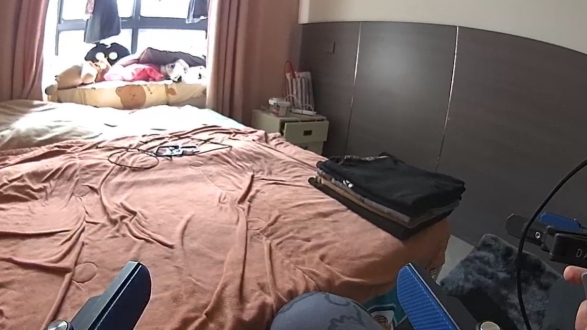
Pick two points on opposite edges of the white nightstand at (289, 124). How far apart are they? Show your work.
True span ≈ 56.1 cm
Endpoints: (252, 112), (326, 137)
Span in pixels = sqrt((326 - 252)^2 + (137 - 112)^2) = 78 px
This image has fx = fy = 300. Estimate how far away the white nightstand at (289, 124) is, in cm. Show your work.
Depth = focal length * true span / span in pixels = 300 * 56.1 / 78 = 215.8 cm
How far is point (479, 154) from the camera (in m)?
1.27
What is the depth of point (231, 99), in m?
2.07
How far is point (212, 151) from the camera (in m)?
1.04
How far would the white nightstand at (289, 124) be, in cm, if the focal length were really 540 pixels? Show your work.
Depth = focal length * true span / span in pixels = 540 * 56.1 / 78 = 388.4 cm
